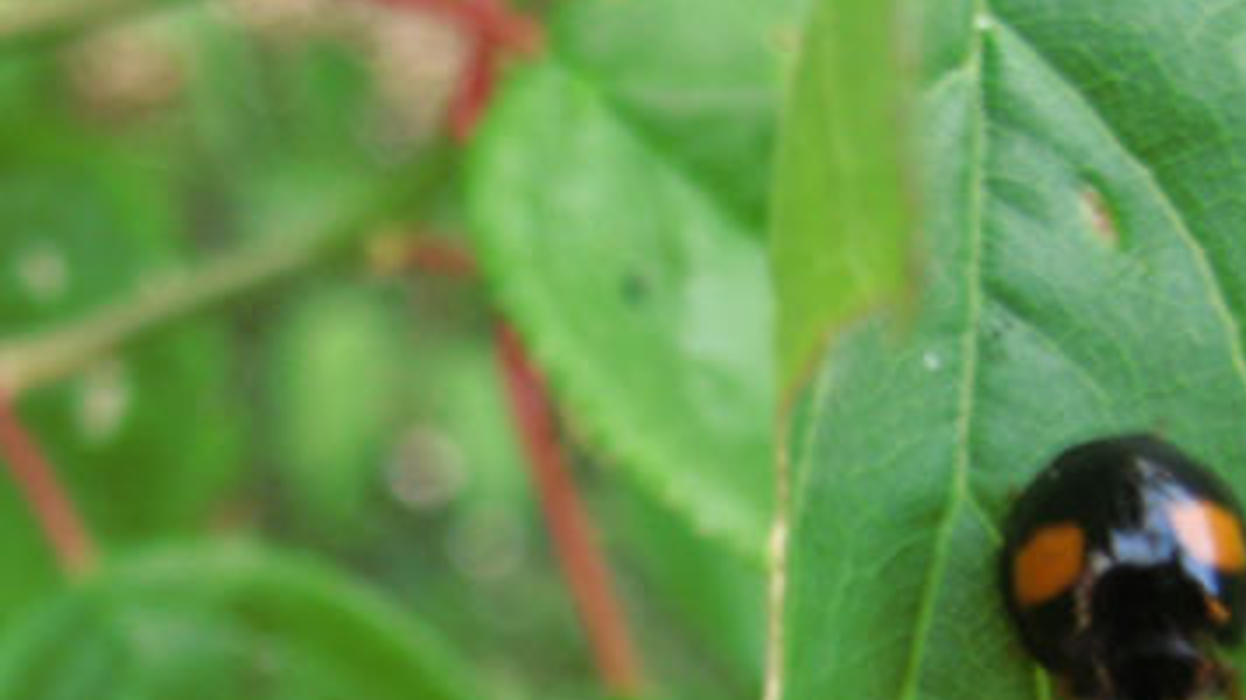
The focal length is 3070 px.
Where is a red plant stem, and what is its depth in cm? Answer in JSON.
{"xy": [568, 519], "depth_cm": 8.3}
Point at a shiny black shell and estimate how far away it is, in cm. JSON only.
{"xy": [1132, 586], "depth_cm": 6.1}
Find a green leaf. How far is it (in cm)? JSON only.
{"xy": [656, 222], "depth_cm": 7.6}
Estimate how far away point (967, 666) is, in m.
0.057
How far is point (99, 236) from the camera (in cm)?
10.6
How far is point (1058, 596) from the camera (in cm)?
5.8
